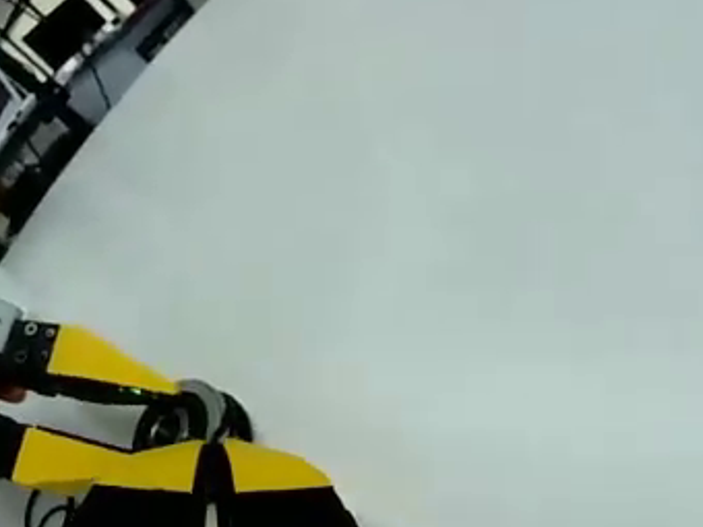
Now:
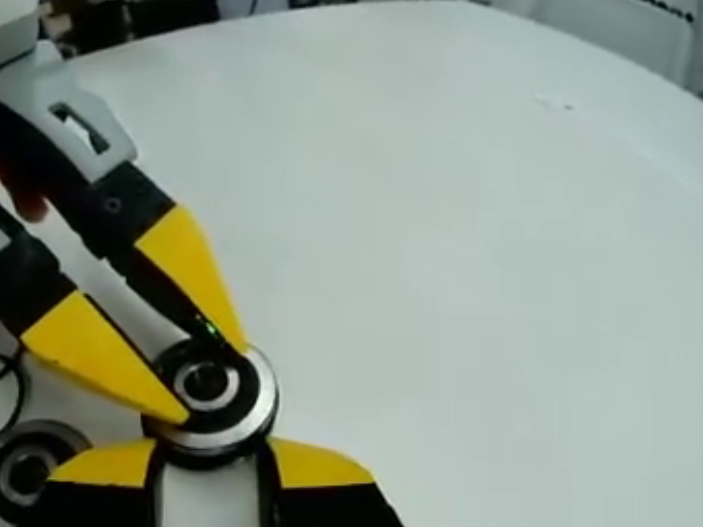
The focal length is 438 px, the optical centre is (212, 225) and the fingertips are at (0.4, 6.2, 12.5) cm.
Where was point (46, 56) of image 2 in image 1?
out of view
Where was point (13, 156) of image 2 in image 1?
out of view
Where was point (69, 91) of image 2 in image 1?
out of view
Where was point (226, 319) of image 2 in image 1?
[145, 377]
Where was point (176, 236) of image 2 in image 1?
[75, 346]
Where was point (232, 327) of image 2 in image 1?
[154, 379]
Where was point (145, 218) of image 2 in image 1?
[44, 350]
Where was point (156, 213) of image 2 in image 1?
[50, 342]
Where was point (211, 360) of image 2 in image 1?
[161, 413]
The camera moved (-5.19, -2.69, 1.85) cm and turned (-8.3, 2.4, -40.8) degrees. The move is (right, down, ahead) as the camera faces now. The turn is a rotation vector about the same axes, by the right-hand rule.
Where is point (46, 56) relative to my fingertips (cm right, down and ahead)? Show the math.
Same point in image 1: out of view, so can't triangulate
Depth by eye ≈ 13.5 cm
Right of the camera ≈ -5.7 cm
Down from the camera ≈ -5.8 cm
From the fingertips = (right, down, depth) − fingertips = (-5.7, -5.8, 13.5) − (0.4, 6.2, 12.5) = (-6.1, -12.0, 1.0) cm
Between the fingers? no
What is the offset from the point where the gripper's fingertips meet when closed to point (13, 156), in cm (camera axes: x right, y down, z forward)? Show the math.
Same point in image 1: out of view, so can't triangulate
Depth by eye ≈ 14.1 cm
Right of the camera ≈ -7.0 cm
Down from the camera ≈ -2.5 cm
From the fingertips = (right, down, depth) − fingertips = (-7.0, -2.5, 14.1) − (0.4, 6.2, 12.5) = (-7.4, -8.7, 1.6) cm
Between the fingers? no
